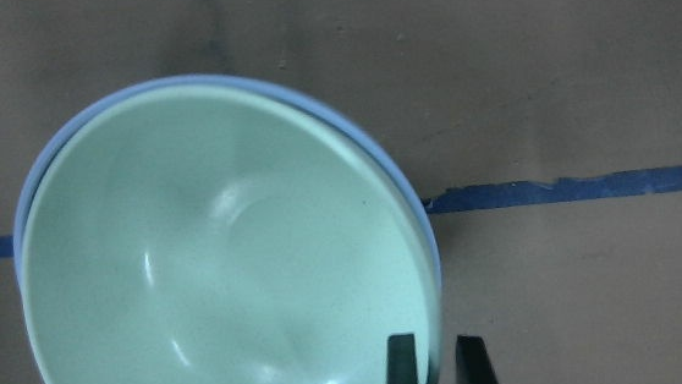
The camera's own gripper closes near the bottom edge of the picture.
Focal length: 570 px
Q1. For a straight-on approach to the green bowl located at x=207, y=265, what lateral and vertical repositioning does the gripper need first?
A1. 8.3 cm to the left, 1.6 cm up

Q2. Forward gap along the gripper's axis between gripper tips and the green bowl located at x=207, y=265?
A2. 5.8 cm

